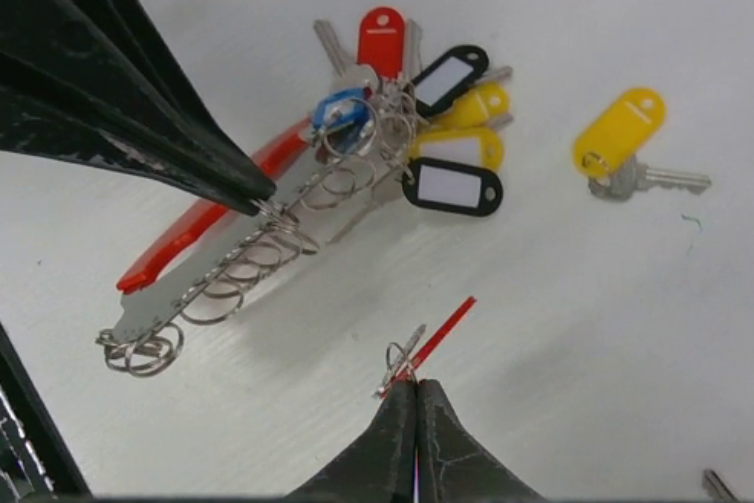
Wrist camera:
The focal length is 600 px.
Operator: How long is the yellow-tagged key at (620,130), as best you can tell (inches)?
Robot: 1.9 inches.
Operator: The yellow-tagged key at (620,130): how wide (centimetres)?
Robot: 2.3 centimetres.
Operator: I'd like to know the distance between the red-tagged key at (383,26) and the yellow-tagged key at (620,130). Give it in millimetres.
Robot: 121 millimetres.
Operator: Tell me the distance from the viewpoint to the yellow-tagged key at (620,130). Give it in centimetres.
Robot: 26.3 centimetres.
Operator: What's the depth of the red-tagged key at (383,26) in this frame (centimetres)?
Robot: 28.0 centimetres.
